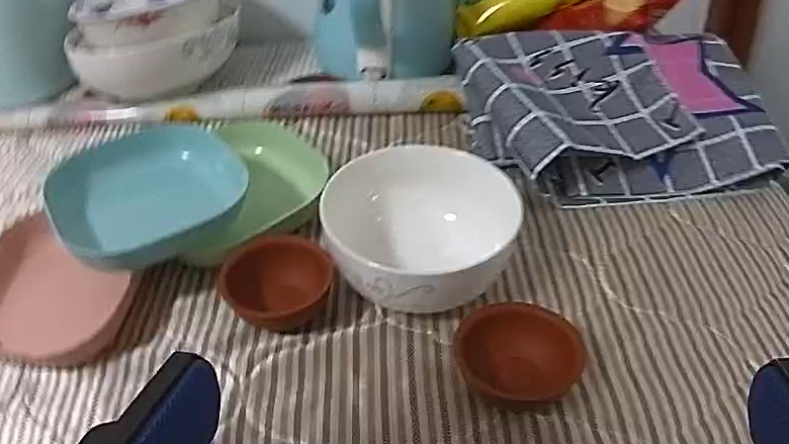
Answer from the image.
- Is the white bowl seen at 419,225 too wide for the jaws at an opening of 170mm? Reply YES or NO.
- NO
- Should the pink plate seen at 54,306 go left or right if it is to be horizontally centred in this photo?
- right
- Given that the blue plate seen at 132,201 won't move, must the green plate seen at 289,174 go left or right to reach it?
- left
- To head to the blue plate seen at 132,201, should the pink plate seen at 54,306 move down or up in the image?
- up
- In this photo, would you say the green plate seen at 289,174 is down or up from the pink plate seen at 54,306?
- up
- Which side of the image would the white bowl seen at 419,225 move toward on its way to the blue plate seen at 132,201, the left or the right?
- left
